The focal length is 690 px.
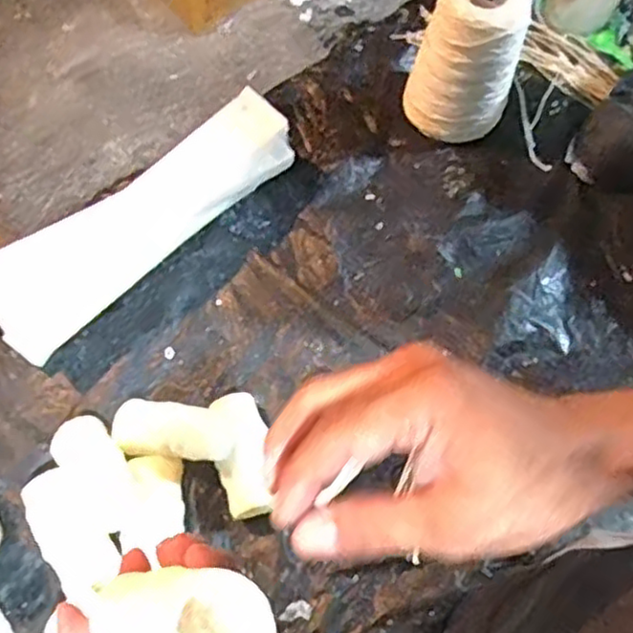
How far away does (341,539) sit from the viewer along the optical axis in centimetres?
27.9

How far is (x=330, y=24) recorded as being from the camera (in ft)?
6.656

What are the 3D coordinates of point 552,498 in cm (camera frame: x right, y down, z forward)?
(9.4, 7.3, 27.4)

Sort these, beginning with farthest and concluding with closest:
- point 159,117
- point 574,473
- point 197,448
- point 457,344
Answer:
point 159,117 > point 457,344 > point 197,448 > point 574,473

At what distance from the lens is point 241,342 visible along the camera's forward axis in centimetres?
75.5

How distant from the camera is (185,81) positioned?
1891 mm

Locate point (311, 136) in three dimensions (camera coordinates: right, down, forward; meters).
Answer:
(-0.007, -0.224, 0.859)

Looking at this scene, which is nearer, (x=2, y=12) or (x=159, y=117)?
(x=159, y=117)

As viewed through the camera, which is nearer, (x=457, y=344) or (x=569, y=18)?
(x=457, y=344)

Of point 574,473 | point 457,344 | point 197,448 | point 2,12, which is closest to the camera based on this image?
point 574,473

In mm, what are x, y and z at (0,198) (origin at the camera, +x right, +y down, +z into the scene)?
(-831, -310, 1795)

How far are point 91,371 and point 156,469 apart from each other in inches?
5.44

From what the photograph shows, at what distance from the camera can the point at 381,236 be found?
31.36 inches

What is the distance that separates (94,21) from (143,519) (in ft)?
7.203

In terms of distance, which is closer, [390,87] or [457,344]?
[457,344]

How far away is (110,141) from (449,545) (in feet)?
5.812

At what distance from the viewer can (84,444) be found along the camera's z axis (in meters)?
0.676

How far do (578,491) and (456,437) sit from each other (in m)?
0.058

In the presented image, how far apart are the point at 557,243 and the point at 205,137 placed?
1.375 ft

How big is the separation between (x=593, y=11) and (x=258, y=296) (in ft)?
1.854

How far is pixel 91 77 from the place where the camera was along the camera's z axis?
6.368 feet

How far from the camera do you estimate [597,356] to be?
0.745 metres

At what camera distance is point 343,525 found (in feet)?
0.917
